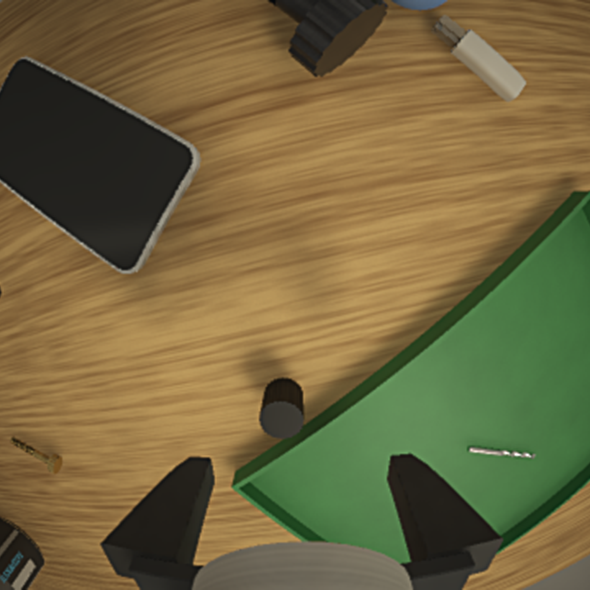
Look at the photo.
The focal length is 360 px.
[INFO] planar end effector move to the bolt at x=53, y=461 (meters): 0.171 to the left and 0.066 down
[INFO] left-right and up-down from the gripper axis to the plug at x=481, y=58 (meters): 0.092 to the right and 0.177 up
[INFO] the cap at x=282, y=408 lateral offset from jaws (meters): 0.008 to the left
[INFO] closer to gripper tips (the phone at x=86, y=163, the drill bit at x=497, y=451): drill bit
